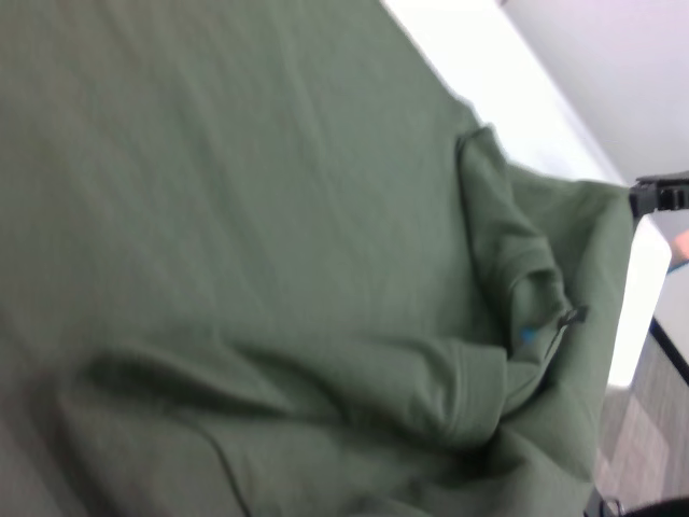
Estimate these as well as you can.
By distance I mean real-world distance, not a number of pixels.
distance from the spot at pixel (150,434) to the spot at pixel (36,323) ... 0.052m
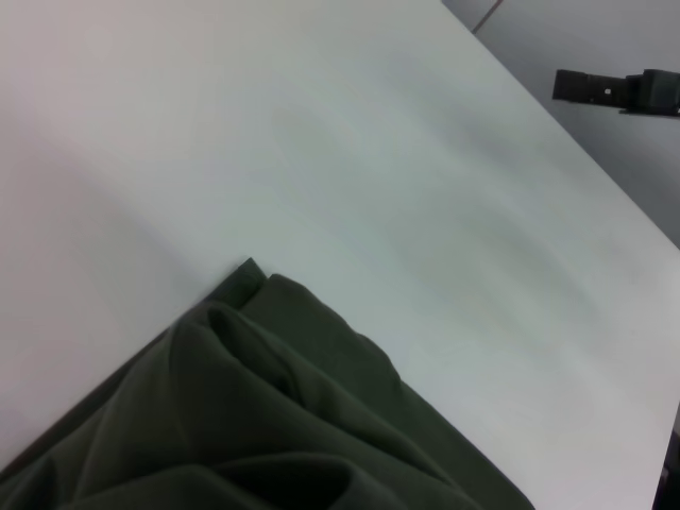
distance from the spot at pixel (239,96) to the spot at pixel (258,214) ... 0.109m
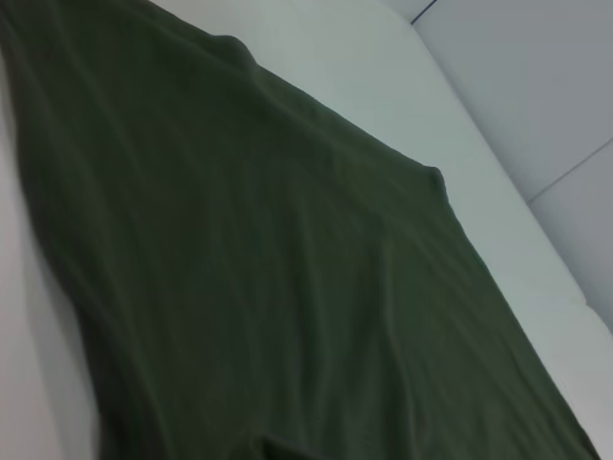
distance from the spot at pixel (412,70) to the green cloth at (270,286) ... 0.714m
